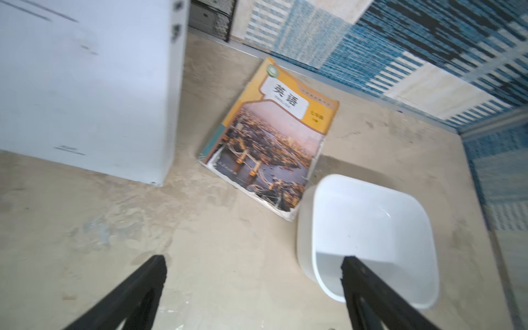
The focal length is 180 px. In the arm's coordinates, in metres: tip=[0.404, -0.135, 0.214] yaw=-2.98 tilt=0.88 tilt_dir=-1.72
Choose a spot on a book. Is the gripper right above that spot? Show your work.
Book: pixel (263, 148)
Spot straight below the gripper: (209, 245)
Gap right in the picture ~ 0.076 m
Gap up in the picture ~ 0.143 m
Picture right, in the arm's axes = (cos(yaw), sin(yaw)) = (cos(-2.98), sin(-2.98)) = (-0.987, -0.161)
Picture up, in the arm's axes = (-sin(yaw), cos(yaw)) = (0.161, -0.987)
Move = gap right * picture right + gap up * picture up = 0.076 * (-0.987, -0.161) + 0.143 * (0.161, -0.987) = (-0.052, -0.153) m
Target = tip + move = (0.404, -0.135) + (-0.052, -0.153) = (0.352, -0.288) m
Length of the move = sqrt((-0.052)**2 + (-0.153)**2) = 0.162 m
Lined up (within 0.02 m)? 0.162 >= 0.02, so no
